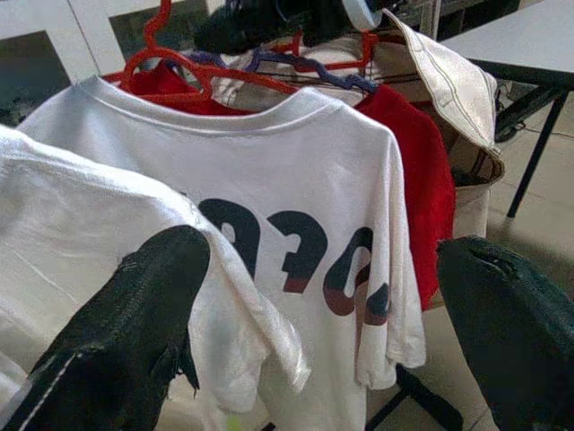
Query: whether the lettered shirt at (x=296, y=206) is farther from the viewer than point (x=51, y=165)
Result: Yes.
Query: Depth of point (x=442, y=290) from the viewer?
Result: 9.9 centimeters.
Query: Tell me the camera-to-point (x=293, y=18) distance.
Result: 22.9 centimeters.
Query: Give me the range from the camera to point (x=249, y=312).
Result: 23.9 centimeters.
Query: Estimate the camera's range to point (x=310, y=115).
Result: 25.7 centimeters.
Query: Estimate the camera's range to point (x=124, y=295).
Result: 6.7 centimeters.
